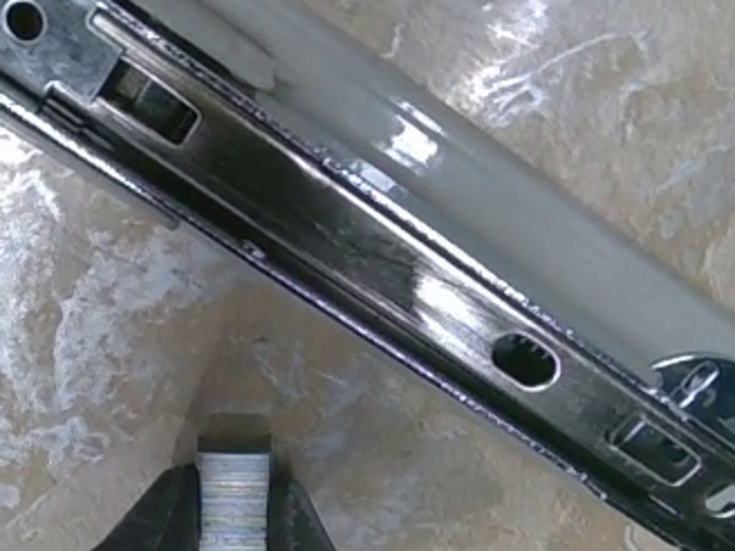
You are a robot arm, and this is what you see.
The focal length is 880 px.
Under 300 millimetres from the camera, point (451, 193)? Yes
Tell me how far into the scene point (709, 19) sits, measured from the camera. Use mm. 126 millimetres
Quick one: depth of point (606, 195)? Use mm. 135 millimetres
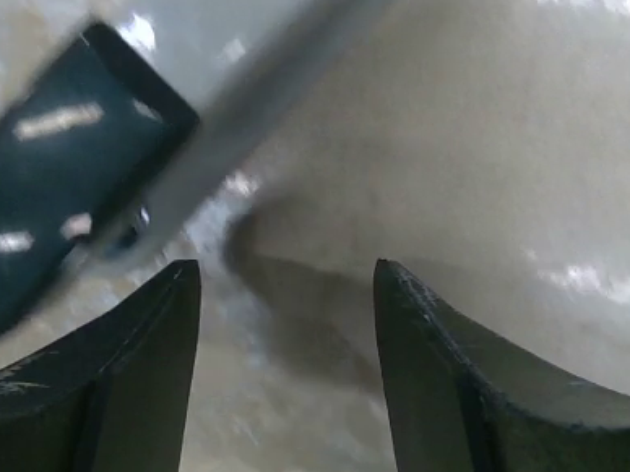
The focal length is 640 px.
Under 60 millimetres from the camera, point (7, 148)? No
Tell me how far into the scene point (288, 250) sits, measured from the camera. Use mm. 160 millimetres
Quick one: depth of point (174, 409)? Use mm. 118 millimetres
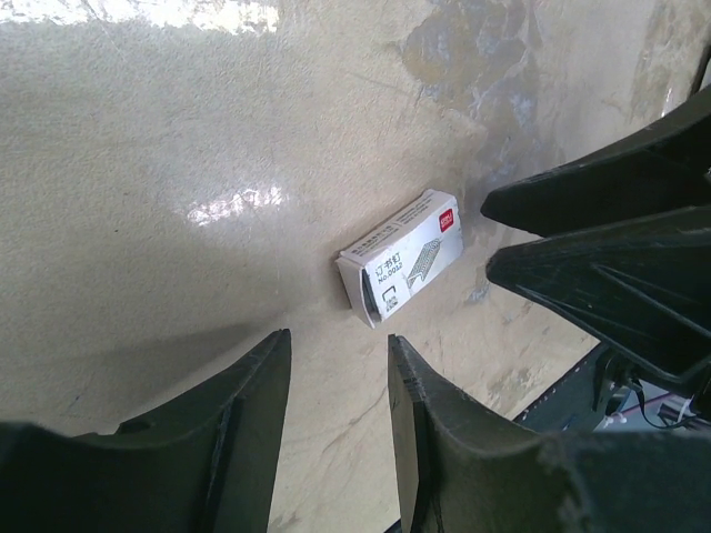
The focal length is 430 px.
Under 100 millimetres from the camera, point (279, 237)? No
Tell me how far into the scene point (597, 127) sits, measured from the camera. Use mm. 283 millimetres
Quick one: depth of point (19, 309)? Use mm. 108 millimetres
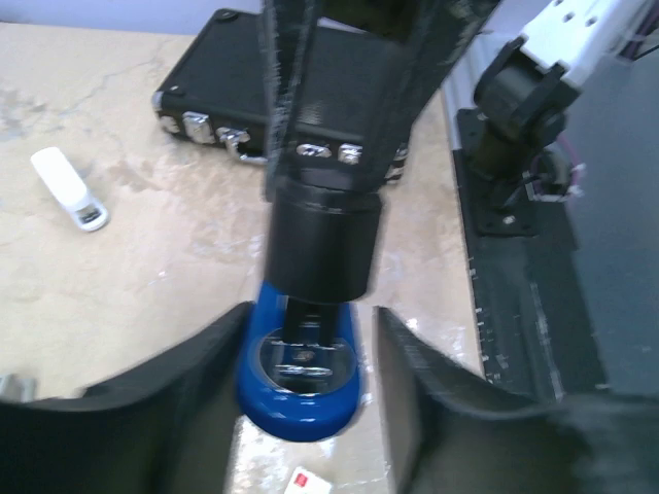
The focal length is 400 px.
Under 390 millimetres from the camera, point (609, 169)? No
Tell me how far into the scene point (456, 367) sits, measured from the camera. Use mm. 91 millimetres
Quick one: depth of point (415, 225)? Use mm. 451 millimetres
